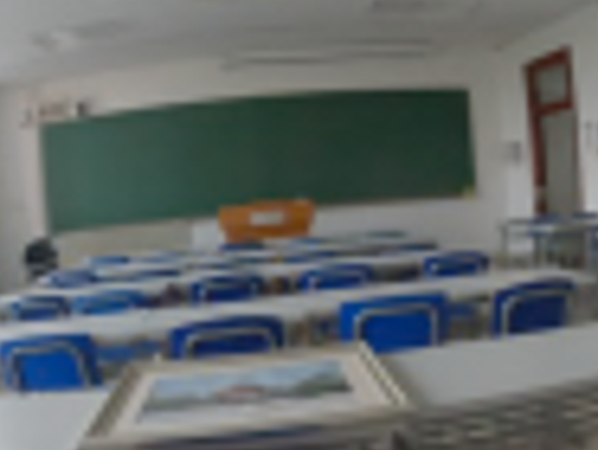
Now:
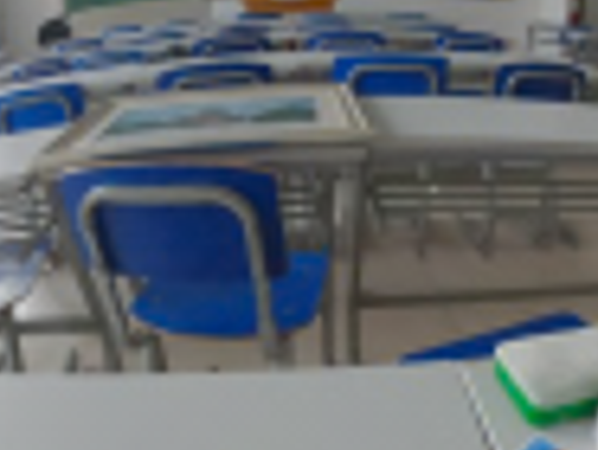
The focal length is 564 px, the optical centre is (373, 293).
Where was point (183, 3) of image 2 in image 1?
[164, 228]
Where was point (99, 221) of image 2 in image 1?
out of view
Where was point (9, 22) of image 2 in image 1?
out of view
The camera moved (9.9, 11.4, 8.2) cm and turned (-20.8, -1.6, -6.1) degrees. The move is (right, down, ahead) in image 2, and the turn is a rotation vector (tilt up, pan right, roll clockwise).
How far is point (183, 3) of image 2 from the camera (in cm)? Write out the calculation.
Same point in image 1: (164, 228)
Lens distortion: too large to triangulate
Depth by eye ~ 579.5 cm
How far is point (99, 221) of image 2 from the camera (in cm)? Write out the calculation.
Same point in image 1: out of view, so can't triangulate
Depth by eye ~ 82.3 cm
